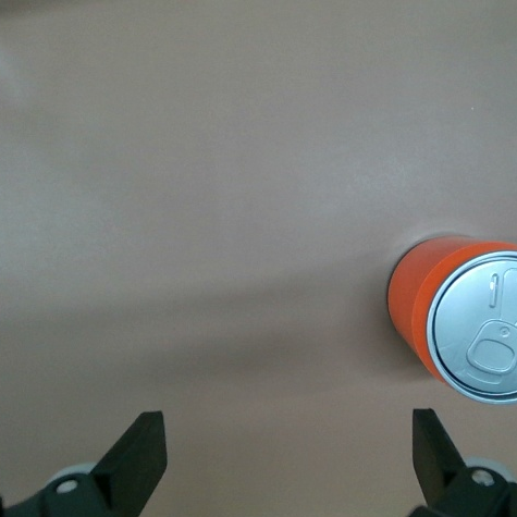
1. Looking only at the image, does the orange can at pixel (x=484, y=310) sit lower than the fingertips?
no
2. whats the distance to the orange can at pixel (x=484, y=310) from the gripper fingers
33.6 cm
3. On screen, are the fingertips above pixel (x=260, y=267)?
no
